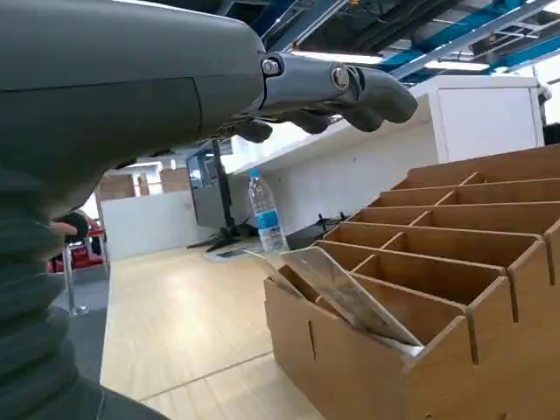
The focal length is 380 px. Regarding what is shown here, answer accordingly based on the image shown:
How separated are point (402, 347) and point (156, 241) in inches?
62.07

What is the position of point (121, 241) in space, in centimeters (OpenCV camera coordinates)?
(-62.9, 12.9, 157.0)

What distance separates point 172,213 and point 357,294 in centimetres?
157.0

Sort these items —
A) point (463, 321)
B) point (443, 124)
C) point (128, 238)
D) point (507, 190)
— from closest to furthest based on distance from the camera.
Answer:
point (463, 321), point (507, 190), point (443, 124), point (128, 238)

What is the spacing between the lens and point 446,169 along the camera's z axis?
0.929ft

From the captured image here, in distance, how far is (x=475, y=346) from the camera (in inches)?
5.15

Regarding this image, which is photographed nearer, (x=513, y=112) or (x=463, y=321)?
(x=463, y=321)

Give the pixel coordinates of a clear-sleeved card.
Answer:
(342, 293)

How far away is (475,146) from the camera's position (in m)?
0.444

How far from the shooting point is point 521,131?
477 millimetres

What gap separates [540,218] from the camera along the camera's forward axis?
0.165 m

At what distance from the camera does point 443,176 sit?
0.285 meters

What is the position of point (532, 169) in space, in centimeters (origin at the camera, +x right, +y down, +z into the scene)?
(15.4, -2.5, 21.2)

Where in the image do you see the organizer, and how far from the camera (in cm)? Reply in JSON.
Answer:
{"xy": [503, 281], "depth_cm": 13.4}

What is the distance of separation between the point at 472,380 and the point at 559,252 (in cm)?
6.5

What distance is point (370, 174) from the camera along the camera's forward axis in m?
0.852

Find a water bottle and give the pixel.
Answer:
(266, 213)

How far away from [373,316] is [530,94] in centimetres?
50.8

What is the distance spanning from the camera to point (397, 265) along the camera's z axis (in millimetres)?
205

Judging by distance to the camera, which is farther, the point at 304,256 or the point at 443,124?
the point at 443,124
